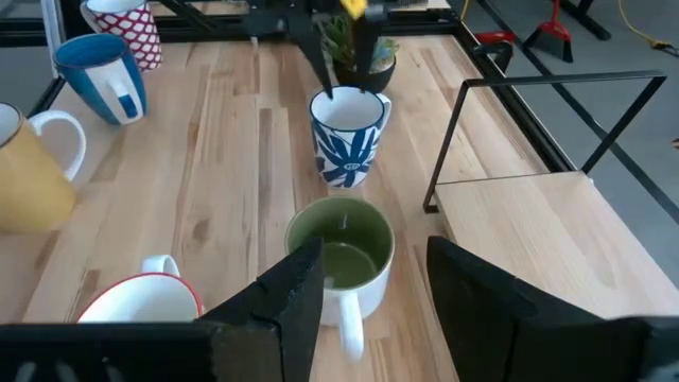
1. If the wrist camera rolled 180 degrees about its lens axis, on which side of the red-patterned mug at pixel column 121, row 17 would the blue-and-white patterned mug at pixel column 350, row 117 appear, right or left?
left
2. Would choosing the red-patterned mug at pixel column 121, row 17 be an error if the request was for whichever of the red-patterned mug at pixel column 121, row 17 and the blue-and-white patterned mug at pixel column 350, row 117 is further left in the image?
no
